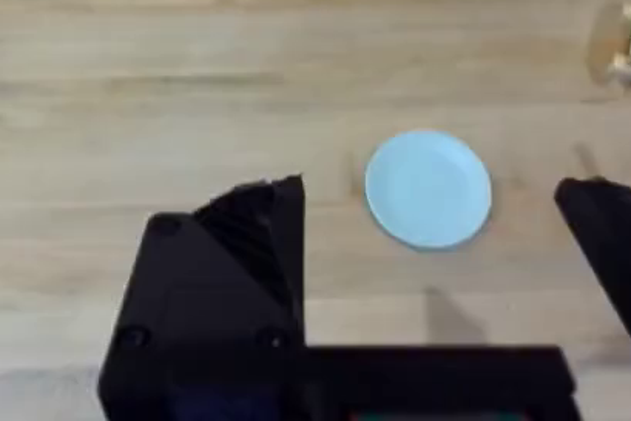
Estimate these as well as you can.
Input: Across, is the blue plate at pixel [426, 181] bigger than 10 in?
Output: no
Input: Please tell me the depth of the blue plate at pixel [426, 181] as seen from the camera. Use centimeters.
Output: Around 51.8 cm.
